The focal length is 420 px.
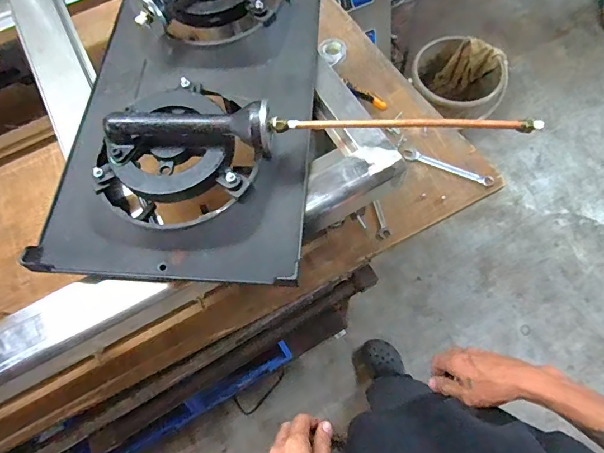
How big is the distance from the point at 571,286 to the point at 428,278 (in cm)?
47.1

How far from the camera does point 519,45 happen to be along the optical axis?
68.19 inches

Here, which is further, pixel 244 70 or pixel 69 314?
pixel 244 70

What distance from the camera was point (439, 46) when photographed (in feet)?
5.066

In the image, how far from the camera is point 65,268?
1.470ft

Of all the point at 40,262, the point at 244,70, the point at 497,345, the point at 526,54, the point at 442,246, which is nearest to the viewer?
the point at 40,262

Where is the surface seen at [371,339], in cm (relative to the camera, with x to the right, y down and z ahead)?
(23.0, 37.3, 137.2)

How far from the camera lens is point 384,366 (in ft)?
4.283

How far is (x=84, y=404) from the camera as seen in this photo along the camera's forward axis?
2.201 feet

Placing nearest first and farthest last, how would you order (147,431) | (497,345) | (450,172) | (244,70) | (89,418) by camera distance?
1. (244,70)
2. (89,418)
3. (450,172)
4. (147,431)
5. (497,345)

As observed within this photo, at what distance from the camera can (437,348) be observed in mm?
1345

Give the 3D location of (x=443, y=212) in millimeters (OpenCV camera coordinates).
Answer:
(262, -25, 772)

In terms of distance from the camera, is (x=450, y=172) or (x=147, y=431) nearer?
(x=450, y=172)

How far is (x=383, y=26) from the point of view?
1311 millimetres

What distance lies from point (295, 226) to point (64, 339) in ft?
0.931

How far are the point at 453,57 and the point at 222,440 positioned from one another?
1.545 meters

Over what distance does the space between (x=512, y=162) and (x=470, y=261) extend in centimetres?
46.4

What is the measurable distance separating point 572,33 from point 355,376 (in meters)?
1.646

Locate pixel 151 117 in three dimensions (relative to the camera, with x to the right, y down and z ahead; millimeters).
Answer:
(-152, -110, 418)

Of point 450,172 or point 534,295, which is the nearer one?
point 450,172

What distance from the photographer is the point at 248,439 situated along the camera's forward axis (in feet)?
4.276

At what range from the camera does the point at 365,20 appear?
1.281m

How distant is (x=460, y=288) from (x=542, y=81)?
0.949 m
